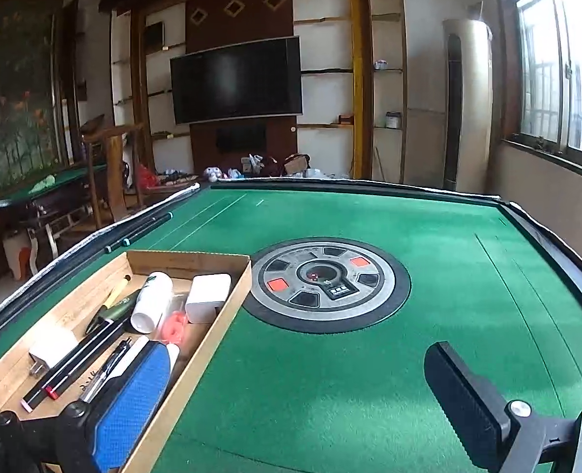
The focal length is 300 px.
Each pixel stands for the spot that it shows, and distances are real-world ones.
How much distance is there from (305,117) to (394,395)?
8.301ft

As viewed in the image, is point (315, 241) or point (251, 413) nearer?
point (251, 413)

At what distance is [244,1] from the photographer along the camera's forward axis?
6.944 ft

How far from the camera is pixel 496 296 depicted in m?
0.324

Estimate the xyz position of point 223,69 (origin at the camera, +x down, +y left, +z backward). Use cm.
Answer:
(-147.6, 59.6, -232.8)

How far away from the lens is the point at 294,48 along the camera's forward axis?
212.4cm

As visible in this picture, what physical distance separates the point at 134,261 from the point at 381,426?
15.13 inches

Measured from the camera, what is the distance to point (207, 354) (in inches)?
9.70

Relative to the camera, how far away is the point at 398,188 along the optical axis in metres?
0.765

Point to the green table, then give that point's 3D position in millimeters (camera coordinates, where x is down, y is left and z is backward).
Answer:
(398, 366), at (117, -98, -245)

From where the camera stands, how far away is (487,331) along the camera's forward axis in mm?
269

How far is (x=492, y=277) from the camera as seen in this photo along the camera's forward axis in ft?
1.200

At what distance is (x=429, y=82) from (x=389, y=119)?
45.8cm

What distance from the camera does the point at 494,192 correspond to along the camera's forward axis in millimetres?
1841

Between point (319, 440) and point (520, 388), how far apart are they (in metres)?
0.190

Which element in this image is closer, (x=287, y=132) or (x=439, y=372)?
(x=439, y=372)

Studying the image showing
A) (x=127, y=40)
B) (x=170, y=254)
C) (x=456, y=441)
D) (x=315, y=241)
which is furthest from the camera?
(x=127, y=40)

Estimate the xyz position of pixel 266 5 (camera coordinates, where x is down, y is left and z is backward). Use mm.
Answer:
(-2046, 230, -2099)
